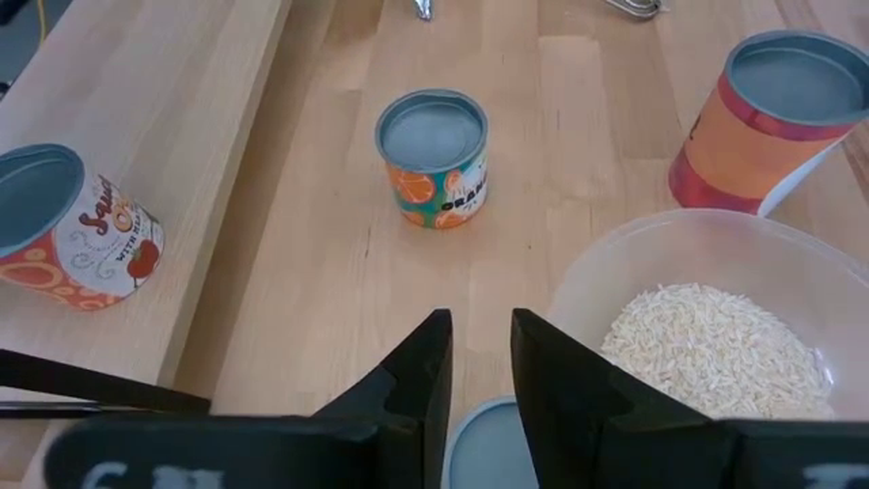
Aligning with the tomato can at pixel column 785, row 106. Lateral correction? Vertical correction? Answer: 15.5 centimeters right and 4.9 centimeters up.
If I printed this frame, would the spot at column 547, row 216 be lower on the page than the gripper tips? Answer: No.
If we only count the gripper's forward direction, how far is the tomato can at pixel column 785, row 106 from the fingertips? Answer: It's 12.2 centimeters.
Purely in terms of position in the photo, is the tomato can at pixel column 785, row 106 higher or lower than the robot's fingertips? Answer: The tomato can at pixel column 785, row 106 is higher in the photo.
